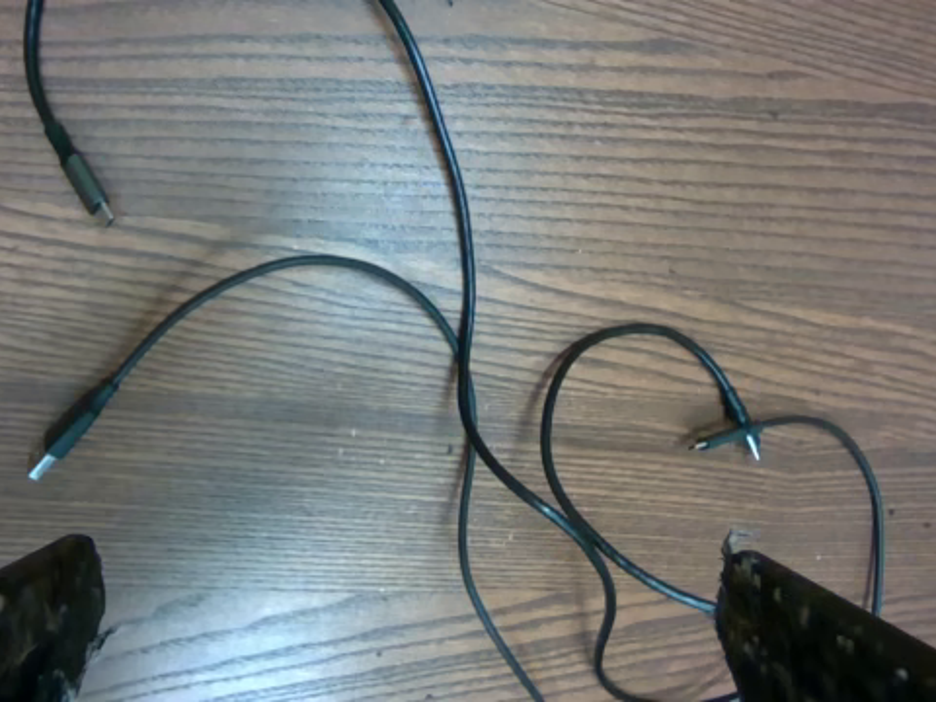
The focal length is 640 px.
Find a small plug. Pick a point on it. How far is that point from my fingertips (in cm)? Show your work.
Where the fingertips would meet: at (414, 576), depth: about 9.5 cm
Small plug: at (73, 426), depth: about 25.7 cm
Forward = object depth - fingertip depth = 25.7 - 9.5 = 16.2 cm
Right of the fingertips: about -14.1 cm
Down from the fingertips: about -0.4 cm
Total distance = sqrt(forward^2 + right^2 + down^2) = sqrt(16.2^2 + (-14.1)^2 + (-0.4)^2) = 21.5 cm
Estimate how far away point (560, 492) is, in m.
0.322
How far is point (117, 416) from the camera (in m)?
0.269
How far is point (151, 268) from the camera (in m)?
0.264
